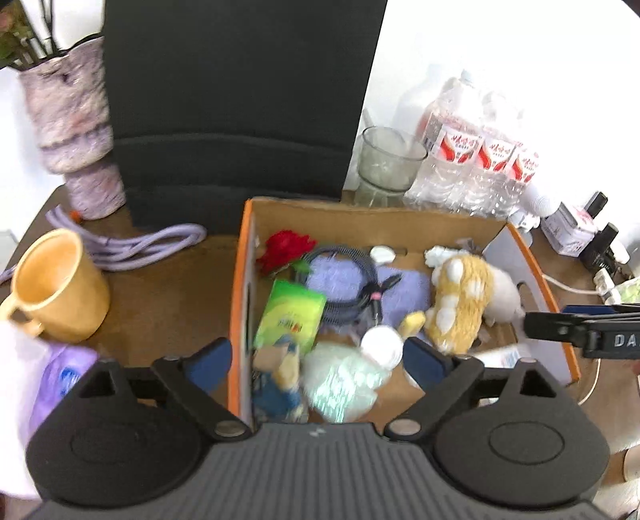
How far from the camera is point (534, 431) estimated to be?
4.7cm

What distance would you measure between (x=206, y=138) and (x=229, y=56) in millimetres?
88

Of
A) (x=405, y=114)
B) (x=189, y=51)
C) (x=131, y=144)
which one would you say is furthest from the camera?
(x=405, y=114)

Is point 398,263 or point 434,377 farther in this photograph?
point 398,263

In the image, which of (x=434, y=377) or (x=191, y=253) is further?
(x=191, y=253)

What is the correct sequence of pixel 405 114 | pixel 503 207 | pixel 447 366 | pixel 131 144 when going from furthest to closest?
pixel 503 207
pixel 405 114
pixel 131 144
pixel 447 366

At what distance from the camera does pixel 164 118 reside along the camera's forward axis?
237mm

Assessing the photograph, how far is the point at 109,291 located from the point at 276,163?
0.23 meters

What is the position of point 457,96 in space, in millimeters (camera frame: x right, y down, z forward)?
(174, -215, 300)

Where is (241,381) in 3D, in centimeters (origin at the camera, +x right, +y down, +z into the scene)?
(-5.3, 7.8, 19.1)

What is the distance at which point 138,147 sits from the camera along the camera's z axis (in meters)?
0.26

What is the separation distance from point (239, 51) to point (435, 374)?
26.9 cm

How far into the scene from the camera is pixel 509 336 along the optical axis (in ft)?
1.01

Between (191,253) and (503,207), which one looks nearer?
(191,253)

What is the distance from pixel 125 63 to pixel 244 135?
14.7cm

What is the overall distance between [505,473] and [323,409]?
17.6cm

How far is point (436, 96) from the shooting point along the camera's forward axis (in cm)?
32.2

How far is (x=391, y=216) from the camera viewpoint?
323mm

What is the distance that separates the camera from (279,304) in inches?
10.45

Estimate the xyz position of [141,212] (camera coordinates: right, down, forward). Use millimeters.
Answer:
(-218, -68, 318)

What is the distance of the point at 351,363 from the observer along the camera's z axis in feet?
0.72

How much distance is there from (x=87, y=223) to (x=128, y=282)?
14.8 centimetres

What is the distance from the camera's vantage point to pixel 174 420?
0.06m
